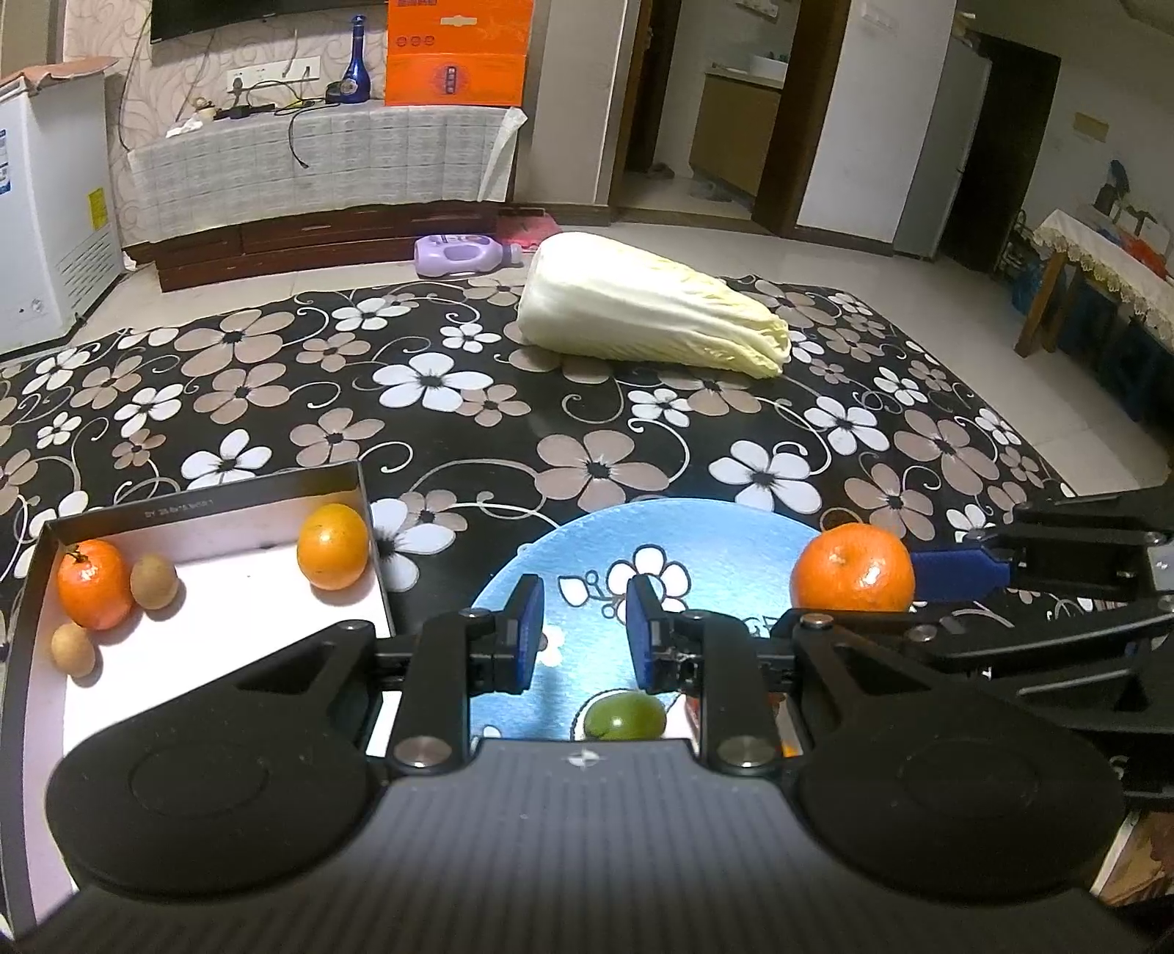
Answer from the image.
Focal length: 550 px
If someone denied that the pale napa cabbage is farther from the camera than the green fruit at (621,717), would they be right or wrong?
wrong
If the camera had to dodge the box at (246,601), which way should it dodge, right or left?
right
